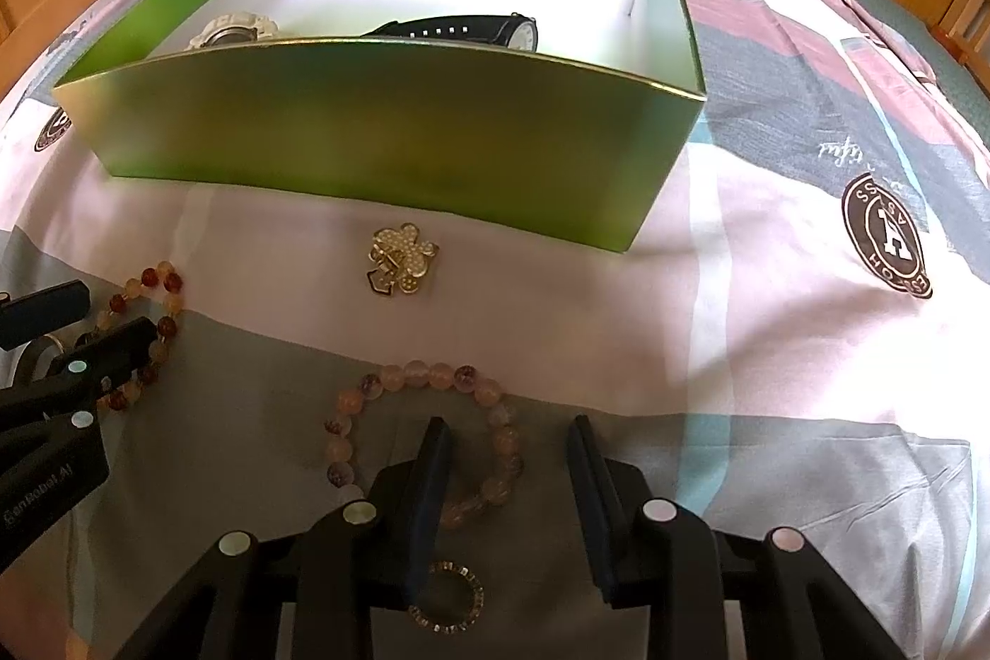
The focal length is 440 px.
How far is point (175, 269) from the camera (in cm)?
13.8
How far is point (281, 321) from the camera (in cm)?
13.3
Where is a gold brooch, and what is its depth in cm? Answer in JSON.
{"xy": [402, 268], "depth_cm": 13.8}
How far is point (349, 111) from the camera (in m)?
0.111
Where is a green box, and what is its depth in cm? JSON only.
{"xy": [390, 157], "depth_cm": 12.8}
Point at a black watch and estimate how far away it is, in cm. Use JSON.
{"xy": [462, 30], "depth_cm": 18.9}
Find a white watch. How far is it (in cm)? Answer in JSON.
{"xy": [230, 30], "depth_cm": 15.7}
